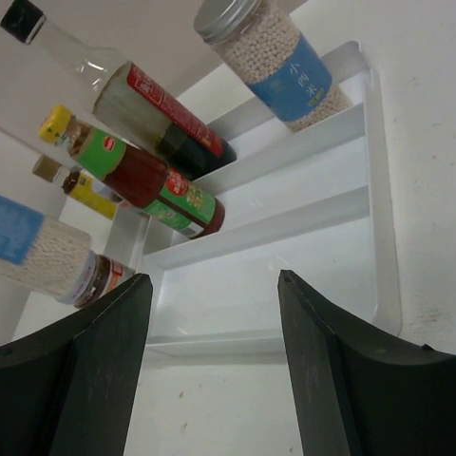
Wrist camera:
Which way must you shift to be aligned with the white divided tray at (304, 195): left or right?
right
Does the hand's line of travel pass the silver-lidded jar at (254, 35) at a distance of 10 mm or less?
no
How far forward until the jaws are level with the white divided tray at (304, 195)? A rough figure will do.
about 160 mm
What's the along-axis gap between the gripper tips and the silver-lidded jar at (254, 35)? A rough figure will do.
about 196 mm
